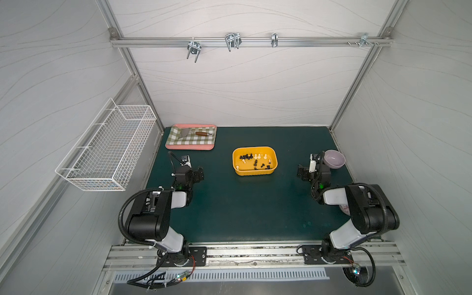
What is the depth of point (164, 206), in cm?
48.4
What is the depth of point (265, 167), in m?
1.02
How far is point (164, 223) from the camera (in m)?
0.47
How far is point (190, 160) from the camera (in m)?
0.87
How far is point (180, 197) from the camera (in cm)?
64.6
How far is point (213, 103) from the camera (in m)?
1.13
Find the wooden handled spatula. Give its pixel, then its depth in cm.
(184, 132), 120.4 cm
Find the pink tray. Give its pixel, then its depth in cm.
(203, 147), 112.8 cm
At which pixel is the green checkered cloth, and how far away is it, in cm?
(173, 138), 117.0 cm
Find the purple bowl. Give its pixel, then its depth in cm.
(332, 159), 104.9 cm
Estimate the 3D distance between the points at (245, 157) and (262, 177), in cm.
15.8
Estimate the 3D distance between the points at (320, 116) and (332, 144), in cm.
20.3
